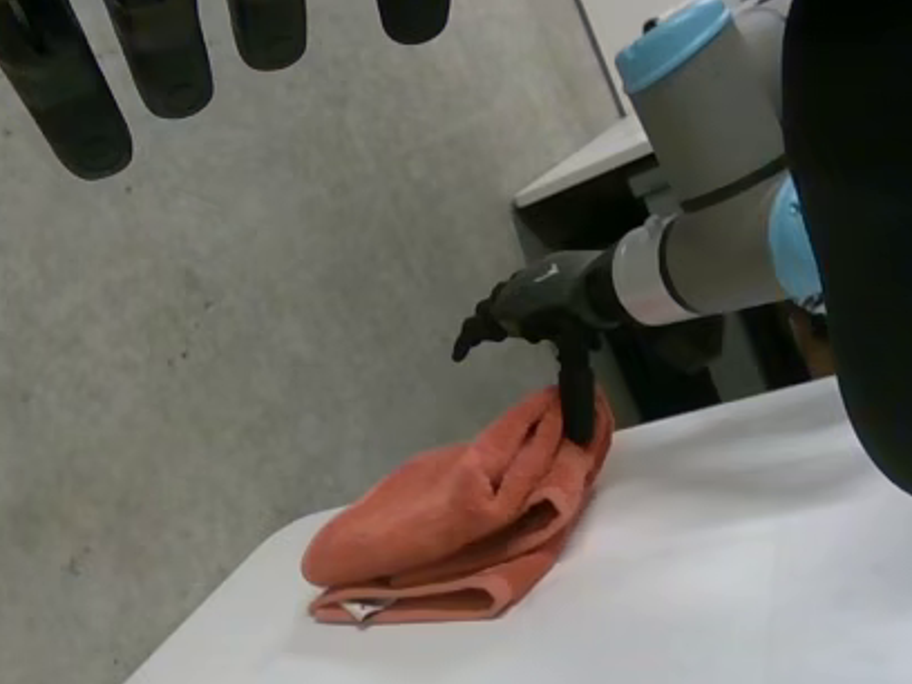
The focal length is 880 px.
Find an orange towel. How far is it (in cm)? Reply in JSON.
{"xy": [452, 539], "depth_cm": 56.9}
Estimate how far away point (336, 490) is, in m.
1.050
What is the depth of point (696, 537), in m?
0.539
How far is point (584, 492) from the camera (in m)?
0.670
